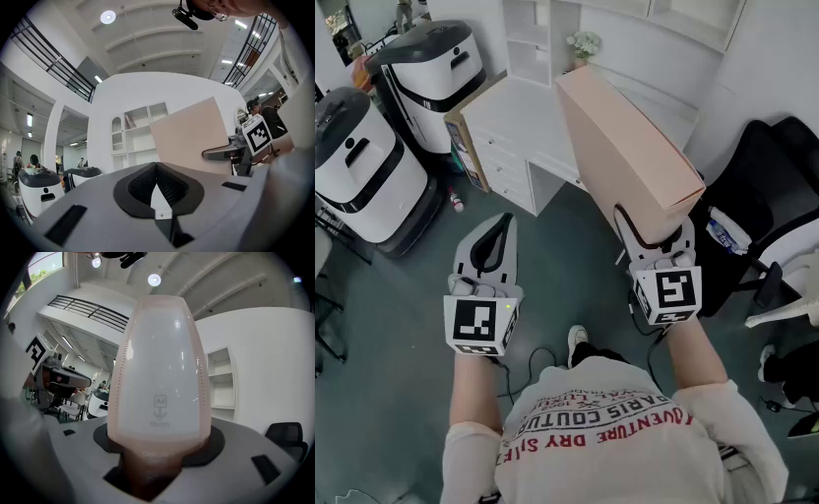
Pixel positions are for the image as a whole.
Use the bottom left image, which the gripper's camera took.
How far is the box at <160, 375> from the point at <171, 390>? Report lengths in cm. 1.8
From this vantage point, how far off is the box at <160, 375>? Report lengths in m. 0.070
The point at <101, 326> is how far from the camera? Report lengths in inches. 62.5
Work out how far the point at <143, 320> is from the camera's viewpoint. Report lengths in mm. 84
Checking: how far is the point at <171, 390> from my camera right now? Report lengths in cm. 6.7
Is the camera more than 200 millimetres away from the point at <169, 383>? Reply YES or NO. NO
